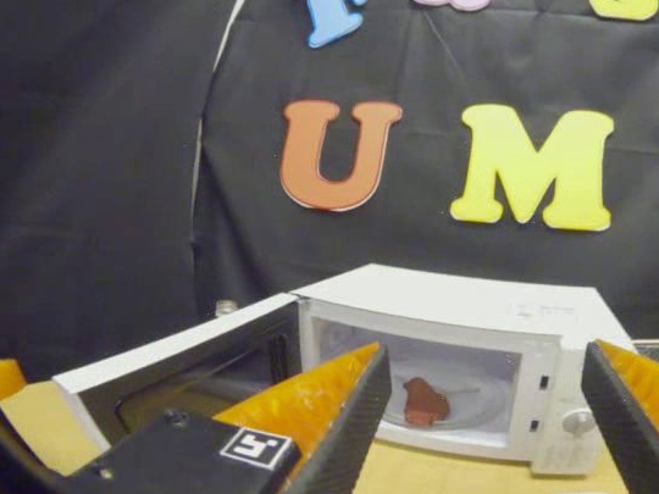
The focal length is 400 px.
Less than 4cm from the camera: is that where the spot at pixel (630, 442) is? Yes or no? no
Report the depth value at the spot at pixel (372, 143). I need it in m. about 0.936m
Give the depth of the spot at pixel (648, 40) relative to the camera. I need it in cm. about 59.3cm
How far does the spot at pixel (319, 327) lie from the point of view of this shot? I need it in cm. about 53.1cm
